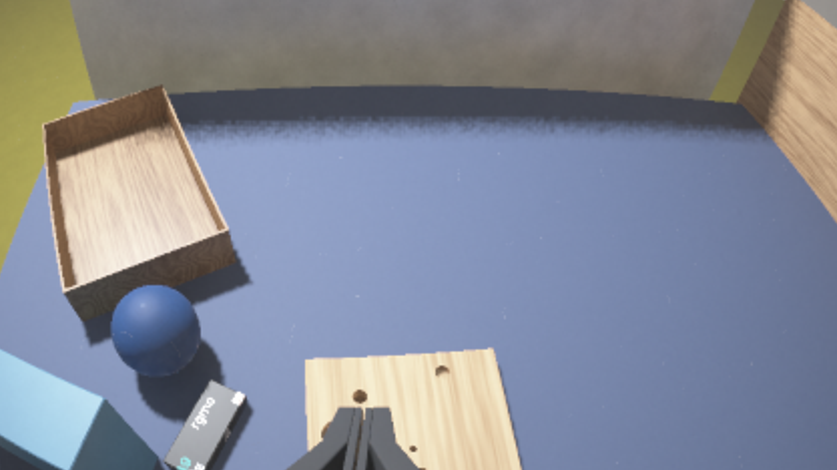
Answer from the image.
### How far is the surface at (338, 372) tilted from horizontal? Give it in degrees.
0

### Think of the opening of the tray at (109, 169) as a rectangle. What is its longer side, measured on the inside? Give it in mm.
222

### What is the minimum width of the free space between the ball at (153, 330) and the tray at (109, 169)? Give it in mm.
24

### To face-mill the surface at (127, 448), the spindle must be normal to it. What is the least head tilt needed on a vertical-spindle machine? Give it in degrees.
90

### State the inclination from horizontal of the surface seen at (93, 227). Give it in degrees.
0

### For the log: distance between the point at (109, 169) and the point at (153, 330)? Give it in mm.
243

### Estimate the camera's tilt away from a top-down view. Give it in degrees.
42

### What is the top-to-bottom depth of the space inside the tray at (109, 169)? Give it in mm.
38

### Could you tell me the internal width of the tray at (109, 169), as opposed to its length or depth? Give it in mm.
131

